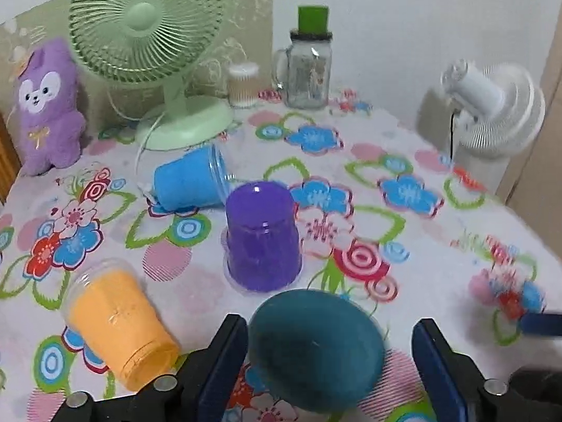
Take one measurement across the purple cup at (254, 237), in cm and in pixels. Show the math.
Actual size ≈ 5.7 cm
Opposite edges: (227, 241), (297, 232)
Size in pixels = √((297 - 227)² + (241 - 232)²) = 71 px
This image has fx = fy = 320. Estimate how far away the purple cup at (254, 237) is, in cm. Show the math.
Distance = focal length · actual size / size in pixels = 320 · 5.7 / 71 = 25.7 cm
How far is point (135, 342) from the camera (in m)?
0.18
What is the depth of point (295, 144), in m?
0.46
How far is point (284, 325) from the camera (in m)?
0.13
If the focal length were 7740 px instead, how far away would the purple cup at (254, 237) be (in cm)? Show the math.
Distance = focal length · actual size / size in pixels = 7740 · 5.7 / 71 = 621.4 cm
